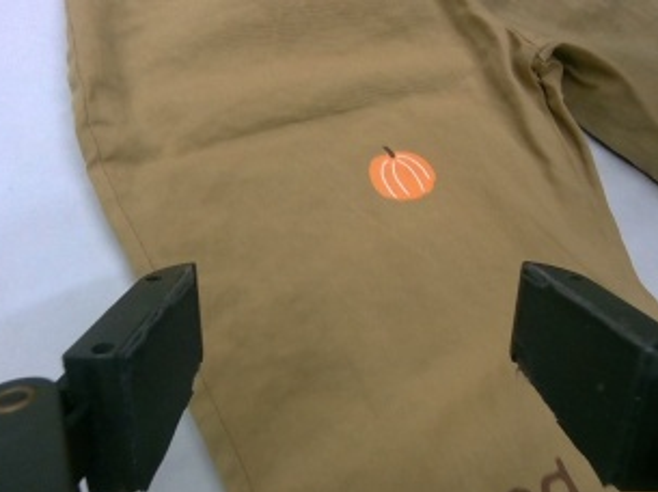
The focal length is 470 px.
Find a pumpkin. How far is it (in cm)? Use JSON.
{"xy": [400, 173], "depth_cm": 18.4}
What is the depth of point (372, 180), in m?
0.18
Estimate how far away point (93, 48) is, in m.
0.18
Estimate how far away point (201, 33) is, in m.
0.20
